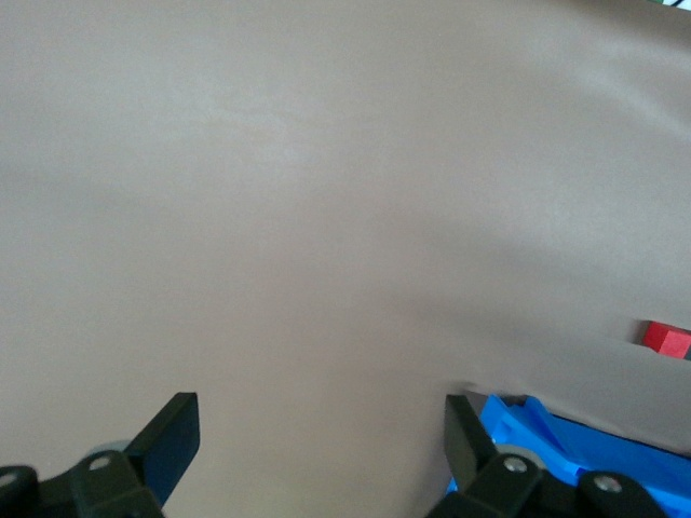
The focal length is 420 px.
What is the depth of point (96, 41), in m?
0.521
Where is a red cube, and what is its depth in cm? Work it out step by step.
Location: (667, 340)
Edge pixels: (663, 354), (671, 326)
Span in the image = √((671 - 663)² + (354 - 326)²) = 29 px
Physical span ≈ 3.9 cm
Distance = focal length × physical span / span in the image = 420 × 3.9 / 29 = 56.5 cm
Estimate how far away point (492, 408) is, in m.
0.552
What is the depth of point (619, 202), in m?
0.530
